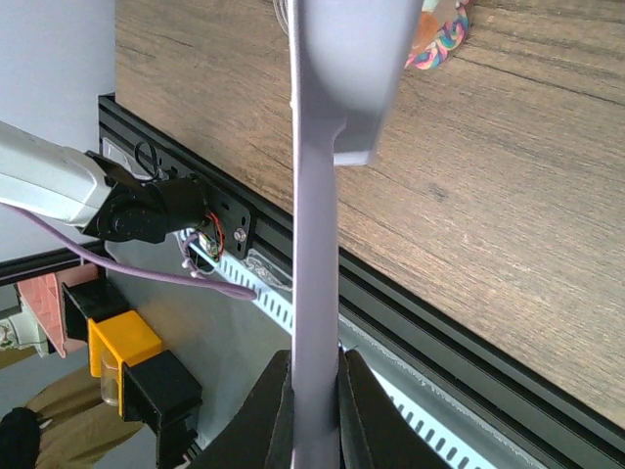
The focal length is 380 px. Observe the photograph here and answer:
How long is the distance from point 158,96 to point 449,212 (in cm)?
41.4

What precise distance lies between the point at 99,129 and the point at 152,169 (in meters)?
0.19

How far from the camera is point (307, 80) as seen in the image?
8.9cm

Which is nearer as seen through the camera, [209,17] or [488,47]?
[488,47]

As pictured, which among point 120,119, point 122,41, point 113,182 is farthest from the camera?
point 120,119

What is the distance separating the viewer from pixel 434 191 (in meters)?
0.29

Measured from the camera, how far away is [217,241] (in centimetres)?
46.5

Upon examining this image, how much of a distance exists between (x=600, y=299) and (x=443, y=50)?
0.617ft

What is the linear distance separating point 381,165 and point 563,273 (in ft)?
0.49

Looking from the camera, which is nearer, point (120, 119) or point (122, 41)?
point (122, 41)

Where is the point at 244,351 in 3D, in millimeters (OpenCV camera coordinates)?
(-92, 157, 511)

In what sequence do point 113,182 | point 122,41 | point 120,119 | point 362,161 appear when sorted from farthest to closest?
point 120,119
point 122,41
point 113,182
point 362,161

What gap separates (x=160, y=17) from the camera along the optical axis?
462mm

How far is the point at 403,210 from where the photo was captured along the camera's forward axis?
0.31m

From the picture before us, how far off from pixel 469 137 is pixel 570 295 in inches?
4.85

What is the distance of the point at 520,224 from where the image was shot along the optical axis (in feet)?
0.84

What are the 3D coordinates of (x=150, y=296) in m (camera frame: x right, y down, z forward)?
(-0.285, 0.108, 0.666)

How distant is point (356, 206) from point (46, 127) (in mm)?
541

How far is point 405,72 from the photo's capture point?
0.28m

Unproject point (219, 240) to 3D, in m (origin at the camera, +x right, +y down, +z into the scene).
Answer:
(-0.113, 0.007, 0.462)

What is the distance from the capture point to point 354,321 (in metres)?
0.37

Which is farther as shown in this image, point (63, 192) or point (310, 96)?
point (63, 192)

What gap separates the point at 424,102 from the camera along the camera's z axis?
11.03 inches
